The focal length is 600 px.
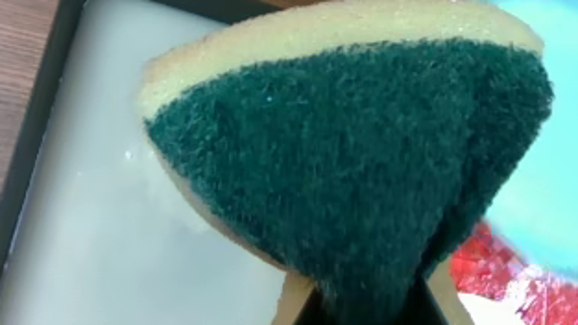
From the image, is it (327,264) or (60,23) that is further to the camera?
(60,23)

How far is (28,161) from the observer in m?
0.338

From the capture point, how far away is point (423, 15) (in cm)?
7.5

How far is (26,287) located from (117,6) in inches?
6.24

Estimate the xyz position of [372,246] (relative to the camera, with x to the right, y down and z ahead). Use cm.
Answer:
(1.1, 1.1, 8.0)

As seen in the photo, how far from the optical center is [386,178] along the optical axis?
0.078 m

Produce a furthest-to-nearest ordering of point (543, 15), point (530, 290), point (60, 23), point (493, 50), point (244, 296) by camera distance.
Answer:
point (530, 290)
point (543, 15)
point (244, 296)
point (60, 23)
point (493, 50)

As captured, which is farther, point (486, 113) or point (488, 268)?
point (488, 268)

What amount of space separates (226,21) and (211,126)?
304 millimetres

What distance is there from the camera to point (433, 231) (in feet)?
0.269

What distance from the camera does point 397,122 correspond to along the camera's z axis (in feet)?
0.247

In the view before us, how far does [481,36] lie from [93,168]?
1.006ft

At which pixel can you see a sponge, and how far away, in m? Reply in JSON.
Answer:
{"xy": [357, 139], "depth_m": 0.077}

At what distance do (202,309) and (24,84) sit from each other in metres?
0.159

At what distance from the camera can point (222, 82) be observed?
0.250 ft

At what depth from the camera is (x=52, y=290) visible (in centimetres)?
34.3

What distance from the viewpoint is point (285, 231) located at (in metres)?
0.082

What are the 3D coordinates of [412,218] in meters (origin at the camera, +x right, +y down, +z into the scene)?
(0.017, 0.007, 0.080)
